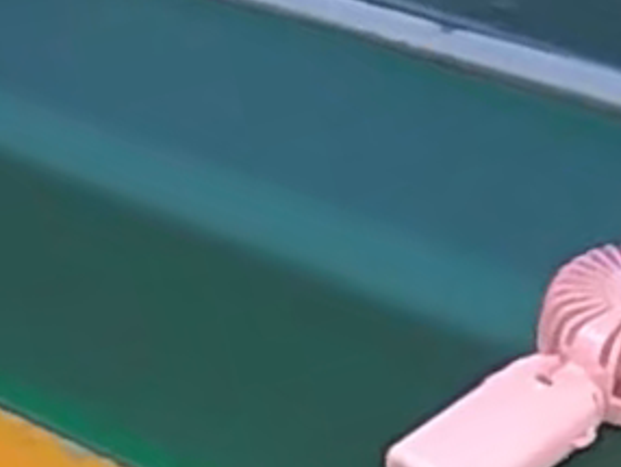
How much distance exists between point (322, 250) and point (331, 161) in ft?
0.263

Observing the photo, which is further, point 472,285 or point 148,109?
point 148,109

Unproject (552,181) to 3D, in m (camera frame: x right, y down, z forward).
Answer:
(0.130, -0.028, 0.778)

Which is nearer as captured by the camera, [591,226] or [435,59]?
[591,226]

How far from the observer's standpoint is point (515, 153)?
2.645 ft

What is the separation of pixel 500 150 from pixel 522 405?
242 millimetres

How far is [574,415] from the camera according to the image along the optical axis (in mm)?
600

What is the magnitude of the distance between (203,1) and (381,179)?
25.3cm

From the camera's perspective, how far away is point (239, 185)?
0.812m

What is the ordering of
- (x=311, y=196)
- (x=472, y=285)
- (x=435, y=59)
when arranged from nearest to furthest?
1. (x=472, y=285)
2. (x=311, y=196)
3. (x=435, y=59)

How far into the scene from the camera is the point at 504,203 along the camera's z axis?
2.524 feet

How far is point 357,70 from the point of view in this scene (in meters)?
0.907

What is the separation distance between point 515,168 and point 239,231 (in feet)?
0.505

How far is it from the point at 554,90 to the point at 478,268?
0.179 meters

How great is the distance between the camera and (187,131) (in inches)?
33.43

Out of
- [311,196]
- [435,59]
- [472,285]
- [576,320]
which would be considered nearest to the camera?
[576,320]

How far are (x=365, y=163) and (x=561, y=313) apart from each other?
0.680 feet

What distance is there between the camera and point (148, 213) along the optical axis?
0.800 meters

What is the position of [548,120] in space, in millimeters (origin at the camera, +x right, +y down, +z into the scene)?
(137, -65, 838)

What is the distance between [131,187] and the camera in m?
0.812

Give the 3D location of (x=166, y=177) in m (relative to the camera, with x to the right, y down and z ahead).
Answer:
(-0.081, -0.032, 0.818)

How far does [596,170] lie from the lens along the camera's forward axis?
0.784 m

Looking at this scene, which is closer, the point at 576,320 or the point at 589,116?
the point at 576,320
